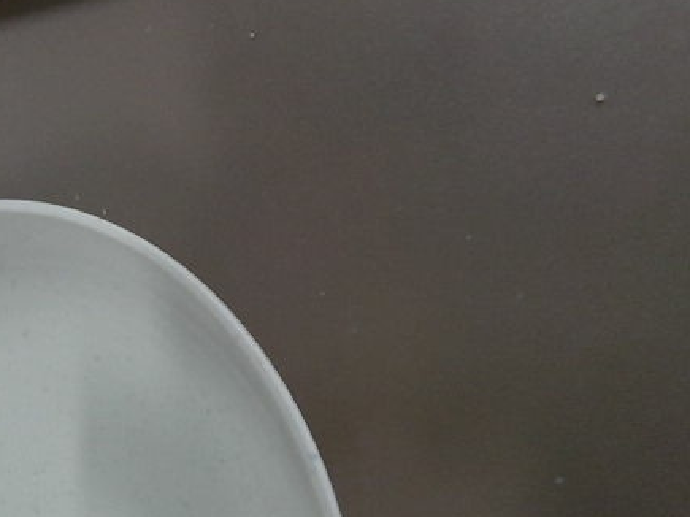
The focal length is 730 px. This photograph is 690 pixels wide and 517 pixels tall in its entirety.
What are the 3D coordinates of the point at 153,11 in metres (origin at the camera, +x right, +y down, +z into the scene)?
(-0.077, -0.099, 0.286)

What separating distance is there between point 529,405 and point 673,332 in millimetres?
46

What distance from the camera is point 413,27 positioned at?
25.4 centimetres

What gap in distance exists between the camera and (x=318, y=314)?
25.1 cm

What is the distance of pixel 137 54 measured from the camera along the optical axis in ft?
0.94

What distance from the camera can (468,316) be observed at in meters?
0.24

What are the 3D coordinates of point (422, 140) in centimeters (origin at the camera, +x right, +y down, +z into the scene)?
(2.6, -4.0, 24.8)

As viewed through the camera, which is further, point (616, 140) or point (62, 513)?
point (616, 140)

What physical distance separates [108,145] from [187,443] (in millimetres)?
140

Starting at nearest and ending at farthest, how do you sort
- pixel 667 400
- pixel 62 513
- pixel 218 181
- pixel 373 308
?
pixel 62 513
pixel 667 400
pixel 373 308
pixel 218 181

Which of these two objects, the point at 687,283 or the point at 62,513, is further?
the point at 687,283

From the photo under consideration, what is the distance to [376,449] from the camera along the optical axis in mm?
240

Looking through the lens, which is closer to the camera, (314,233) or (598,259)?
(598,259)

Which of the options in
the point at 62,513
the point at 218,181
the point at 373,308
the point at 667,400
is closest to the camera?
the point at 62,513

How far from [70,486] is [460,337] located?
12.4 cm

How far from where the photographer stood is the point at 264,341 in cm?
25.6

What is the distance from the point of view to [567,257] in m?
0.23

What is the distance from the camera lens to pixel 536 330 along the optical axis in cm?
23.1

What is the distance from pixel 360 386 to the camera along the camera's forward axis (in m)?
0.24

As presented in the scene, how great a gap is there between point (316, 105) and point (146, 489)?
141 mm

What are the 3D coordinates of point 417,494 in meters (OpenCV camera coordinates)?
(0.023, 0.074, 0.235)
